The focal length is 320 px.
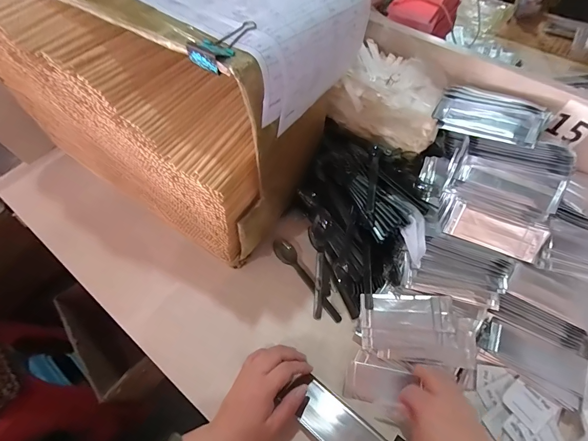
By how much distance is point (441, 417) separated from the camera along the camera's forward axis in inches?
14.11

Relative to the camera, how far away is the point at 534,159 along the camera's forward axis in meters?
0.412

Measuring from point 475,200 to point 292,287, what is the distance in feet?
0.983

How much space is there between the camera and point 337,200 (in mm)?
516

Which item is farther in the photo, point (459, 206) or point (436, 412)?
point (459, 206)

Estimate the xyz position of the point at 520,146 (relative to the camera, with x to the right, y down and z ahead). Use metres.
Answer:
(0.292, -0.095, 0.412)

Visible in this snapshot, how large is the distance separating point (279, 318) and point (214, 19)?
0.408 meters

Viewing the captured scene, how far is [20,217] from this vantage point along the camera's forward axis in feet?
2.051

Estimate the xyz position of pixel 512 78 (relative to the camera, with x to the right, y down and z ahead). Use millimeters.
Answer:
(316, -206, 463)

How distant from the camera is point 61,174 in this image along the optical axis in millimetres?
632

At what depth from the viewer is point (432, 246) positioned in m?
0.445

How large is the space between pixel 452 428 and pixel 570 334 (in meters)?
0.214

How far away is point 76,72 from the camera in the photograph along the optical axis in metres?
0.360

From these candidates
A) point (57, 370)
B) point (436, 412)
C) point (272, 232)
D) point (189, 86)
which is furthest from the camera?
point (57, 370)

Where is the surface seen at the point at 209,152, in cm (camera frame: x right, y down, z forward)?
(-10.1, -8.2, 38.5)

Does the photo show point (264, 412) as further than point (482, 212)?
No

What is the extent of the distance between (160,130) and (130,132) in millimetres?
36

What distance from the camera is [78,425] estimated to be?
74.4cm

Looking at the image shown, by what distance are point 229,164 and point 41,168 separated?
51.0 cm

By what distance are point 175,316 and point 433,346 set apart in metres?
0.380

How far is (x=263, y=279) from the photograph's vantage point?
20.93 inches

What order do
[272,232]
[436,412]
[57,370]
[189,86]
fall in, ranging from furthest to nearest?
[57,370], [272,232], [189,86], [436,412]

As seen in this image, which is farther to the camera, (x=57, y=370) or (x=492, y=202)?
(x=57, y=370)
